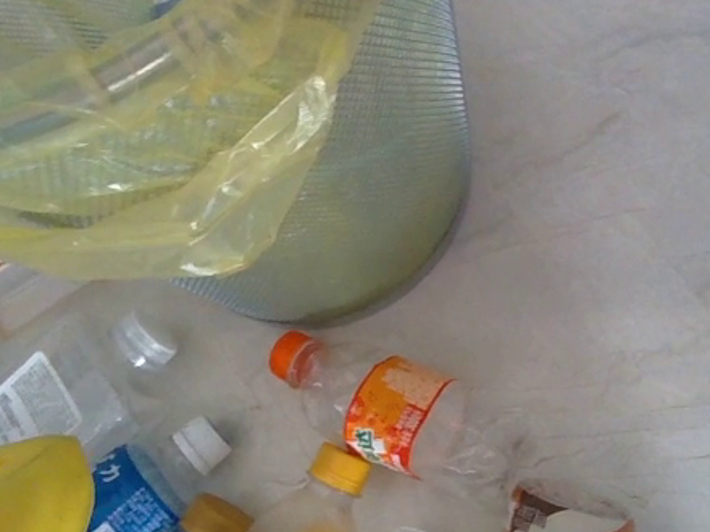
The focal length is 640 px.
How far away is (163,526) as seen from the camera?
35.8 cm

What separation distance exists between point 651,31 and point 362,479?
34.6cm

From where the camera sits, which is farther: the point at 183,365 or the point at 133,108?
the point at 183,365

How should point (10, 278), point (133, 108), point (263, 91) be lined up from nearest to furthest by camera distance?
1. point (133, 108)
2. point (263, 91)
3. point (10, 278)

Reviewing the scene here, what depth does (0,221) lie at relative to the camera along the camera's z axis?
0.618 ft

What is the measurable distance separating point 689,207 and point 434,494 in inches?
8.90

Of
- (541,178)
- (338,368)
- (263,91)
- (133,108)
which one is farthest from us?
(541,178)

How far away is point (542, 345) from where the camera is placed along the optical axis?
0.37m

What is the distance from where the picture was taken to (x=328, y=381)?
37.0cm

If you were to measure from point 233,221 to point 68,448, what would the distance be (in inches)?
4.44

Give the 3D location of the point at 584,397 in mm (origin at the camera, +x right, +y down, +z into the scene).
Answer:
(129, 73, 352)

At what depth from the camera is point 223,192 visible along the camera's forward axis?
0.19m

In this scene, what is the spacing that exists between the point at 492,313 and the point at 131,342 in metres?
0.22

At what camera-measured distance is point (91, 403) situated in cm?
38.6

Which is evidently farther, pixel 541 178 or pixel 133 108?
pixel 541 178

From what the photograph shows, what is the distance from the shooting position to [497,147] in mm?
418

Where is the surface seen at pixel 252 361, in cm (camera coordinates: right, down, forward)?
(-6.6, 6.1, 41.8)

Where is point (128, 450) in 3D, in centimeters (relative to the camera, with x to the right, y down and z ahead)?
(-12.8, 10.4, 37.2)

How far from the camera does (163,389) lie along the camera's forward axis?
43.1 cm

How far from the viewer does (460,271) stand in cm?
39.7

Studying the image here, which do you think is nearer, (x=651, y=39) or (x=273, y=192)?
(x=273, y=192)

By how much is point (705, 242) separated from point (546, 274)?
94mm

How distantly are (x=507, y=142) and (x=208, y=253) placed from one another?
27.6 centimetres
